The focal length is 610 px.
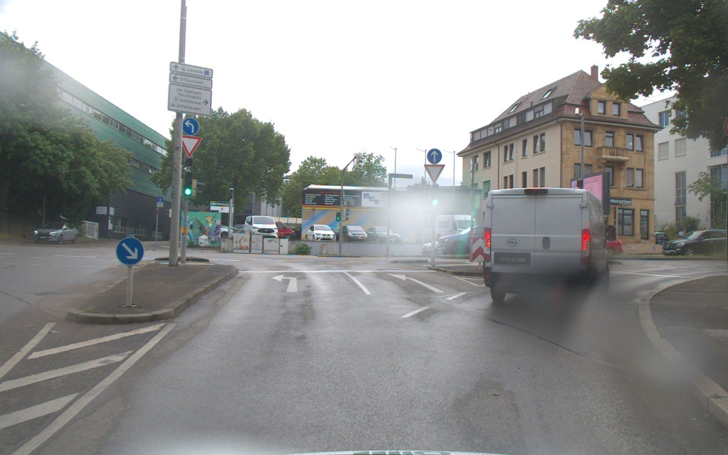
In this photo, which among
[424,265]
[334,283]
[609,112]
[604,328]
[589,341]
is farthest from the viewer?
[609,112]

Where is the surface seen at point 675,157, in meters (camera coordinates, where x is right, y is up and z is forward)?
(33.44, 6.93, 67.14)

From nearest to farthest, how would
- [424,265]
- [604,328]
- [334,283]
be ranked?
[604,328], [334,283], [424,265]

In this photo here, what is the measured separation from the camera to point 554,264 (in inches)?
439

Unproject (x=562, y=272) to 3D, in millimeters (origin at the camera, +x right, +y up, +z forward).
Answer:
(3491, -844, 11092)

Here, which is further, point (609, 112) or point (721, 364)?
point (609, 112)

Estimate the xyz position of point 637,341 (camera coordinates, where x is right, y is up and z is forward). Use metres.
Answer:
(3.59, -1.50, 8.21)

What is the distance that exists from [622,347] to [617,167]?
53.1m

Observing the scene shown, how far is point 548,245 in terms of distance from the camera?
11.1m

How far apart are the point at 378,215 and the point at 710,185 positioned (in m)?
32.6

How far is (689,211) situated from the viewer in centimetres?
6489

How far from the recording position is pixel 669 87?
14275mm

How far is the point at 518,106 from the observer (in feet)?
226

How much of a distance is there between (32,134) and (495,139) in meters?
43.8

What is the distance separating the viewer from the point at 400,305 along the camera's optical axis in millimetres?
11164

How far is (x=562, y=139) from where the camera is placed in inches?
2181

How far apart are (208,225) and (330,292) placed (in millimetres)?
37379

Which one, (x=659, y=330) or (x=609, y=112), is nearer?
(x=659, y=330)

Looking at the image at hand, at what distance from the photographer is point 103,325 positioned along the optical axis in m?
8.35

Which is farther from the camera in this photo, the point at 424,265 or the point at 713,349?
the point at 424,265

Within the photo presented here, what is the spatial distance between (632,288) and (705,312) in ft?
17.8

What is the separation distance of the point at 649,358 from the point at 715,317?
3.15m

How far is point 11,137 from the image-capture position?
45.1 metres
